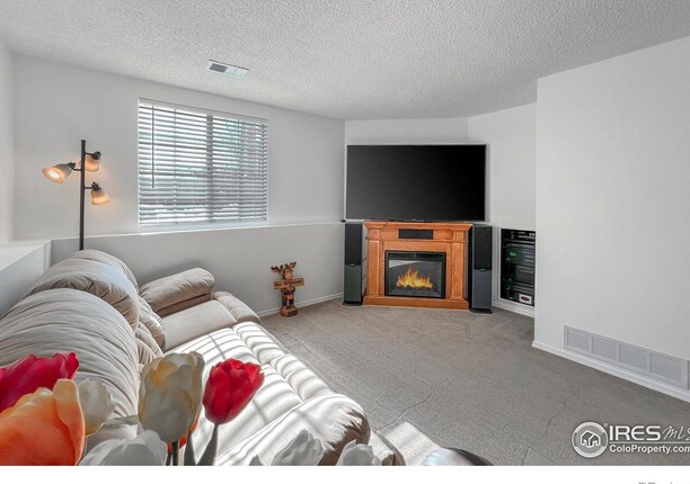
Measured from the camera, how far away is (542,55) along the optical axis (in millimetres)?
2511

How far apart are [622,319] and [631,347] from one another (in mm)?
214

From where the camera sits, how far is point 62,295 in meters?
1.23

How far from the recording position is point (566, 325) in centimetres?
286

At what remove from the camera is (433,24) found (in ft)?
6.79

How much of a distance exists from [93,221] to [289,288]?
2.00 meters

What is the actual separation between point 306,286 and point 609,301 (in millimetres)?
3145

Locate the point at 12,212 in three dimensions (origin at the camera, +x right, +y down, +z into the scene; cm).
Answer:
(-261, -24, 258)

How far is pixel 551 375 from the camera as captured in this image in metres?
2.52

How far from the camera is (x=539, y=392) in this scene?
2277mm

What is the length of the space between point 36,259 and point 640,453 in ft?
12.2

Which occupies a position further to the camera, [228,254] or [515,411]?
[228,254]

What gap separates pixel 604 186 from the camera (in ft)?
8.48

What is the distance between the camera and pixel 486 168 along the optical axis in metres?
4.35

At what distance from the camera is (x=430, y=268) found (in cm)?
434

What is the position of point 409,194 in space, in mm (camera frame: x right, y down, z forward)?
(883, -654, 4375)

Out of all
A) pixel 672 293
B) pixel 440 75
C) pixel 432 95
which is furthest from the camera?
pixel 432 95

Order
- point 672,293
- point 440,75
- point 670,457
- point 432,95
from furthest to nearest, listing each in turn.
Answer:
point 432,95, point 440,75, point 672,293, point 670,457

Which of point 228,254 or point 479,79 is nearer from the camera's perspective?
point 479,79

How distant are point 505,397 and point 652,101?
2.40 m

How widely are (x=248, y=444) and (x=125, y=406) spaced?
15.8 inches

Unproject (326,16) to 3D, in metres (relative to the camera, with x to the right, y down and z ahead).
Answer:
(-0.12, -1.41, 2.00)

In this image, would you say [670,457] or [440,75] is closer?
[670,457]
